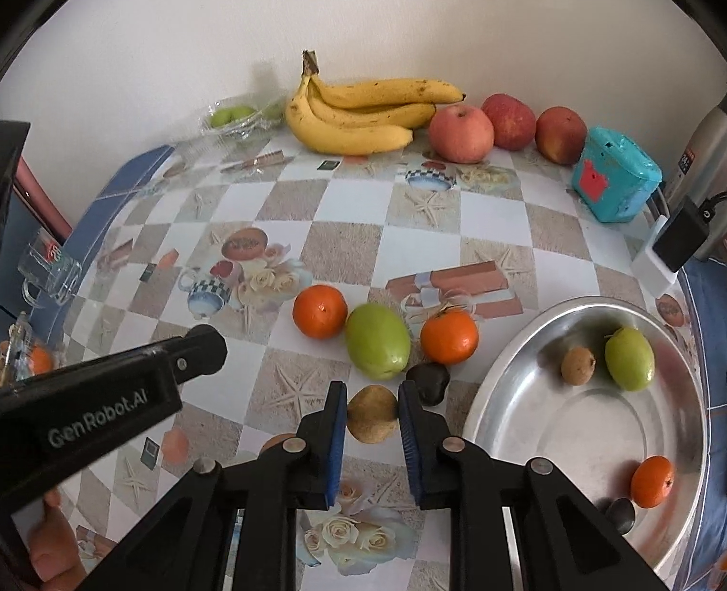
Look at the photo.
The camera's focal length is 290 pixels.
| camera range to the spot at (323, 220) | 26 cm. |
| the metal plate at (514, 407) ↔ the spot at (323, 220) distance | 22 cm. |
| d(the spot at (176, 362), the small brown fruit at (373, 414)) | 8 cm. |
| larger camera distance the metal plate at (514, 407) or the small brown fruit at (373, 414) | The metal plate. |
| est. distance the spot at (551, 159) to the spot at (222, 361) | 40 cm. |
